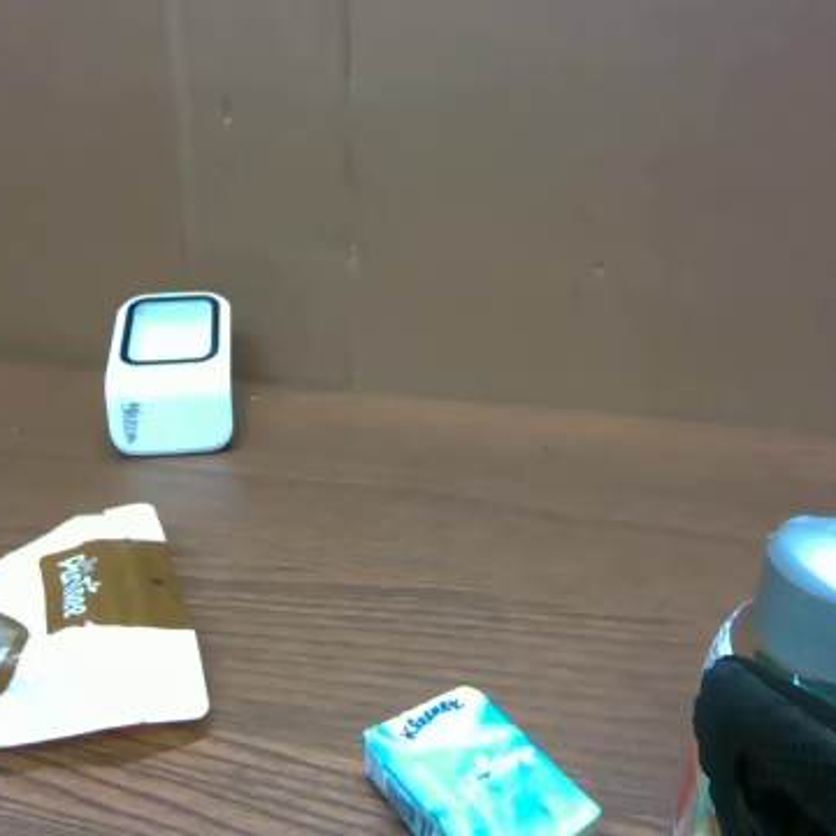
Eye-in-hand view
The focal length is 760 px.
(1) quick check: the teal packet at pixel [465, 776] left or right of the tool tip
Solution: Right.
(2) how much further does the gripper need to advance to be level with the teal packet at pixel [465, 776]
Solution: 117 millimetres.
